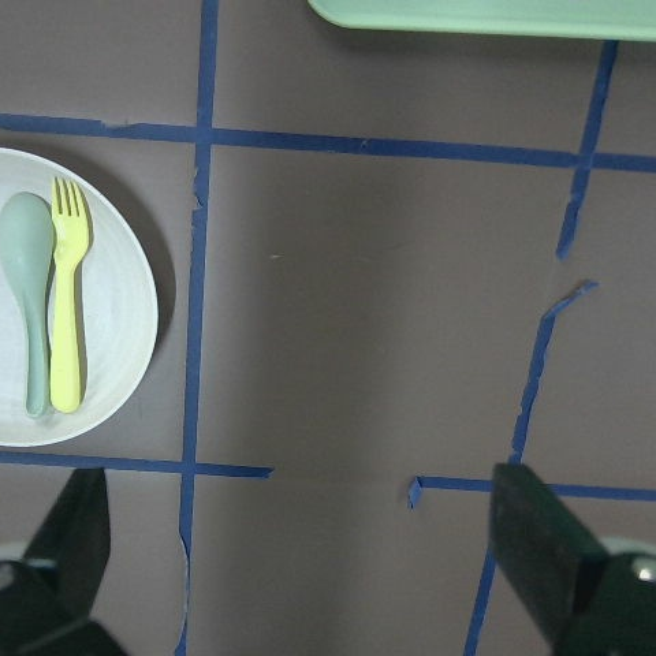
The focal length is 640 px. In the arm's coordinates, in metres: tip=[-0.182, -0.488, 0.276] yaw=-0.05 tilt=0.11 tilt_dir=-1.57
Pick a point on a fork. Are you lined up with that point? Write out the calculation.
Fork: at (69, 204)
Where the gripper would land: (275, 256)
Offset right in the image ~ -0.130 m
Offset up in the image ~ 0.039 m
Image right, in the arm's axes = (cos(yaw), sin(yaw)) = (cos(-0.05), sin(-0.05)) = (0.999, -0.050)
Image up, in the arm's axes = (-sin(yaw), cos(yaw)) = (0.050, 0.999)
Move = offset right * image right + offset up * image up = -0.130 * (0.999, -0.050) + 0.039 * (0.050, 0.999) = (-0.128, 0.045) m
New position = tip + move = (-0.182, -0.488) + (-0.128, 0.045) = (-0.310, -0.443) m
Length of the move = sqrt((-0.128)**2 + 0.045**2) = 0.136 m
Lined up (within 0.02 m)? 0.136 >= 0.02, so no
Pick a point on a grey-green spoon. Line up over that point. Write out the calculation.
Grey-green spoon: at (26, 233)
Where the gripper would land: (275, 256)
Offset right in the image ~ -0.158 m
Offset up in the image ~ 0.021 m
Image right, in the arm's axes = (cos(yaw), sin(yaw)) = (cos(-0.05), sin(-0.05)) = (0.999, -0.050)
Image up, in the arm's axes = (-sin(yaw), cos(yaw)) = (0.050, 0.999)
Move = offset right * image right + offset up * image up = -0.158 * (0.999, -0.050) + 0.021 * (0.050, 0.999) = (-0.157, 0.029) m
New position = tip + move = (-0.182, -0.488) + (-0.157, 0.029) = (-0.339, -0.459) m
Length of the move = sqrt((-0.157)**2 + 0.029**2) = 0.160 m
Lined up before the move (within 0.02 m)? 0.160 >= 0.02, so no
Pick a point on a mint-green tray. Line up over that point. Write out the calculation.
Mint-green tray: at (518, 21)
Where the gripper would land: (275, 256)
Offset right in the image ~ 0.142 m
Offset up in the image ~ 0.137 m
Image right, in the arm's axes = (cos(yaw), sin(yaw)) = (cos(-0.05), sin(-0.05)) = (0.999, -0.050)
Image up, in the arm's axes = (-sin(yaw), cos(yaw)) = (0.050, 0.999)
Move = offset right * image right + offset up * image up = 0.142 * (0.999, -0.050) + 0.137 * (0.050, 0.999) = (0.149, 0.130) m
New position = tip + move = (-0.182, -0.488) + (0.149, 0.130) = (-0.033, -0.358) m
Length of the move = sqrt(0.149**2 + 0.130**2) = 0.198 m
Lined up before the move (within 0.02 m)? 0.198 >= 0.02, so no
